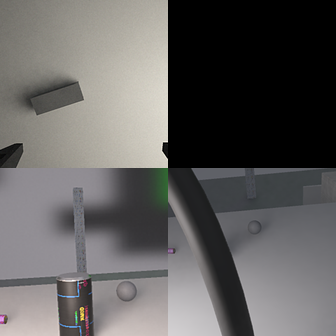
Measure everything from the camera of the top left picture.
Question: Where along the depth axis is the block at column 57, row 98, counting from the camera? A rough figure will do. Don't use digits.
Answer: Two hundred one millimetres

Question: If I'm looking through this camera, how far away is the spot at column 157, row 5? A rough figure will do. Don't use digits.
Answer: Two hundred nine millimetres

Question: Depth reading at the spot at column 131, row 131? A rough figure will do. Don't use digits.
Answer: Two hundred thirty-two millimetres

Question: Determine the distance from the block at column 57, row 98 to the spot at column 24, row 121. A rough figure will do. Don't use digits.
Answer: Sixty-eight millimetres

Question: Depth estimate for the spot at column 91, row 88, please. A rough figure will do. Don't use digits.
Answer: Two hundred twenty-one millimetres

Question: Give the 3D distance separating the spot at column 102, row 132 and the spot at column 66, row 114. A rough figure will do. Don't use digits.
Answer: Sixty-two millimetres

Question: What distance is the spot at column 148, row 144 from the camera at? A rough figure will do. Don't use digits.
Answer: Two hundred thirty-six millimetres

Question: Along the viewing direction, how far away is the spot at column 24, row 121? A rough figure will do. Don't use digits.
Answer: Two hundred twenty-three millimetres

